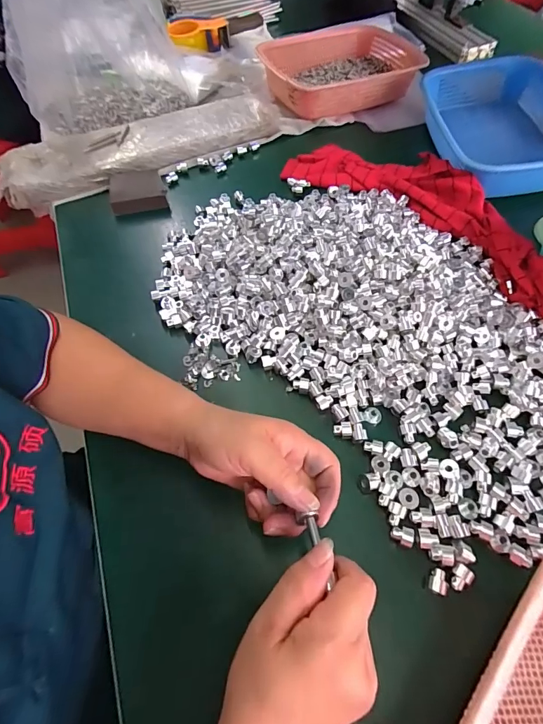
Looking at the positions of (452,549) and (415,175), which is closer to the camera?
(452,549)

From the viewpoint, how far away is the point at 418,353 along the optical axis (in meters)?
0.415

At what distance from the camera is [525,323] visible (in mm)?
430

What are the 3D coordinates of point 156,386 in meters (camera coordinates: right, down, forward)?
(-0.100, 0.017, 0.349)

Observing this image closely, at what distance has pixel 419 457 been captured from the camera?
1.254ft

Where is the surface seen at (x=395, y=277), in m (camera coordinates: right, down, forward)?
(0.144, -0.101, 0.436)

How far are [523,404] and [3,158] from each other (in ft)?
2.478

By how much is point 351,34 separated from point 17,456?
90.1 cm

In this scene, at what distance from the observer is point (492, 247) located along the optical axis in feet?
1.598

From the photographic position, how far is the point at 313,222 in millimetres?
495

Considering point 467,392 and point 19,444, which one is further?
point 467,392

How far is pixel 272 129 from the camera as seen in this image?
625 millimetres

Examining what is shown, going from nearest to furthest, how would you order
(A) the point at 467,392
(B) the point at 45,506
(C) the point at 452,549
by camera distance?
(B) the point at 45,506
(C) the point at 452,549
(A) the point at 467,392

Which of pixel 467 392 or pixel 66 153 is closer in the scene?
pixel 467 392

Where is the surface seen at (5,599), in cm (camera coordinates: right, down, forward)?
(-15.0, 13.1, 24.6)

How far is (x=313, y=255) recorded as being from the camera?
1.485ft

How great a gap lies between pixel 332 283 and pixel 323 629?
12.25 inches

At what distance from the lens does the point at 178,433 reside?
0.327 meters

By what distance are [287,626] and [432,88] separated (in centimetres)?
80.6

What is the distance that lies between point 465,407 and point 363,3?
103.5 cm

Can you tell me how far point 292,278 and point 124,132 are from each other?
0.403 metres

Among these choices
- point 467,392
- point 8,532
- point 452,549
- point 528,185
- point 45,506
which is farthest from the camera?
point 528,185

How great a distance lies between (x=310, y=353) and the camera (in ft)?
1.435
